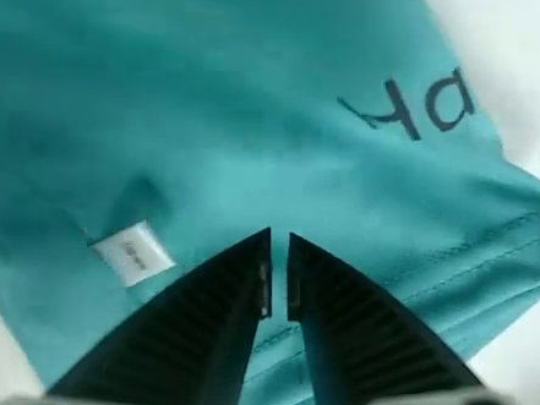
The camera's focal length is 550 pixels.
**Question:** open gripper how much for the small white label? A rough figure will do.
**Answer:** 16 millimetres

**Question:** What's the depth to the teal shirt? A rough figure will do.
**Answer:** 155 millimetres

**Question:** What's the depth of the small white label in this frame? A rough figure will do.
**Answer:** 166 millimetres

